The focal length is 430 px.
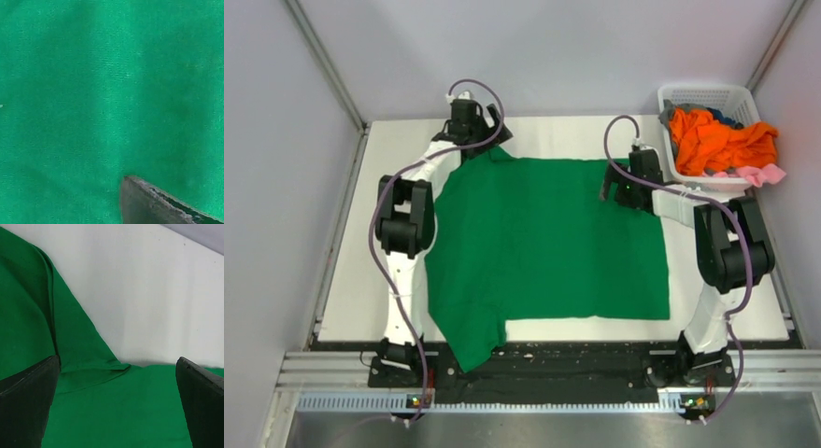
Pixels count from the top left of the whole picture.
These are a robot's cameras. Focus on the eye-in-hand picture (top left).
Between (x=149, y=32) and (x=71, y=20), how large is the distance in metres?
0.03

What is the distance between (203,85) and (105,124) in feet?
0.11

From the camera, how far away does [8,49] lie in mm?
153

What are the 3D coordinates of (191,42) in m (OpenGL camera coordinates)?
(0.025, 0.023, -0.152)

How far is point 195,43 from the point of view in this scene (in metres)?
0.15

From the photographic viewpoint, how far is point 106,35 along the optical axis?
15.2cm

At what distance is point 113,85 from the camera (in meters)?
0.15

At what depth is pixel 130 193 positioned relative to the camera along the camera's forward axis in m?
0.14

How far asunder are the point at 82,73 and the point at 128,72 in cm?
1.6

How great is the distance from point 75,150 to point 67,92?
21 millimetres

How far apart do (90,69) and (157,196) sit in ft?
0.17

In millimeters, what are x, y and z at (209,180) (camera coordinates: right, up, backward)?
(32, -24, -158)

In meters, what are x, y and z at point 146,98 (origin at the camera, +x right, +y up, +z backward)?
(0.011, 0.004, -0.154)

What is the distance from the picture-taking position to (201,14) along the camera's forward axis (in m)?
0.15

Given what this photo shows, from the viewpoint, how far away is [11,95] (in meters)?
0.15

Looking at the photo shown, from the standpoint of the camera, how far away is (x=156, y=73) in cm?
15.3

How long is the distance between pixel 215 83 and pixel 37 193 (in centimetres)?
7.3

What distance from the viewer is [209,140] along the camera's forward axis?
0.16m
